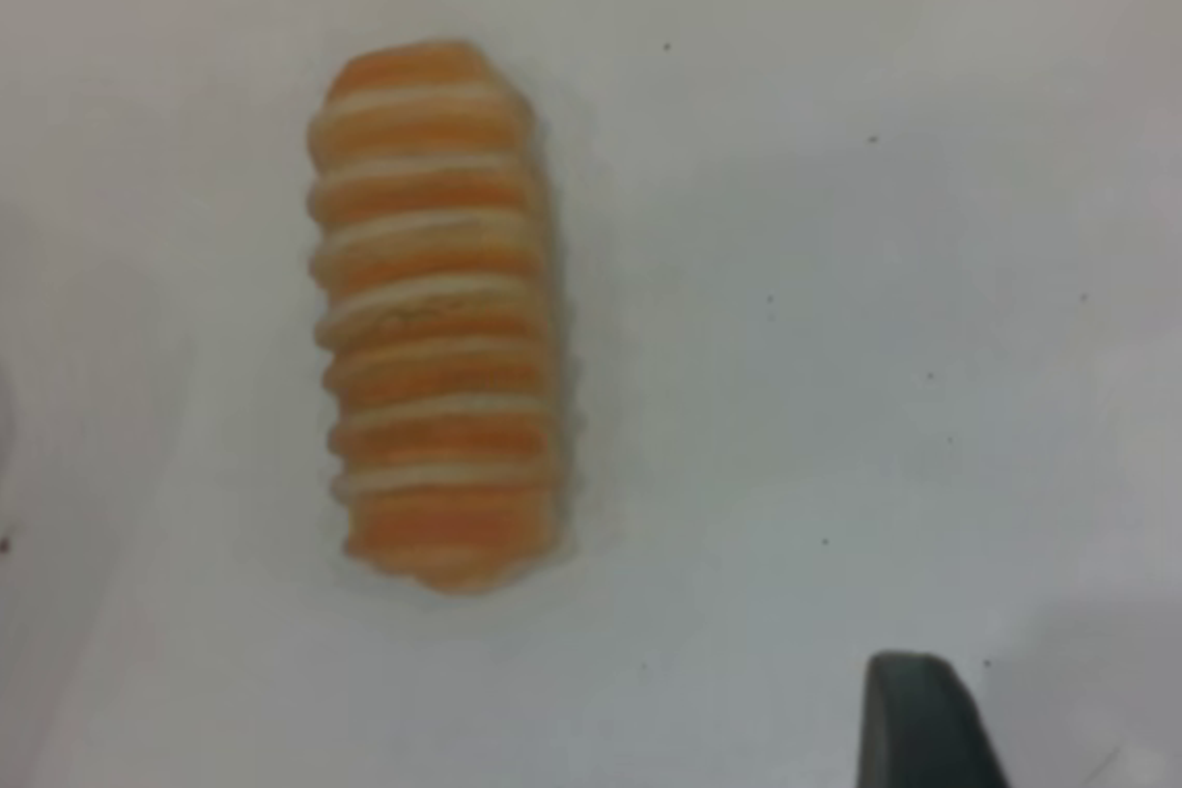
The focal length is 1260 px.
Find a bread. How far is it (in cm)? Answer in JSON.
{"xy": [428, 198], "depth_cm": 32.1}
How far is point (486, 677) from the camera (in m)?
0.329
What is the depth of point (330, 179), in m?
0.331
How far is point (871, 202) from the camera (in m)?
0.330
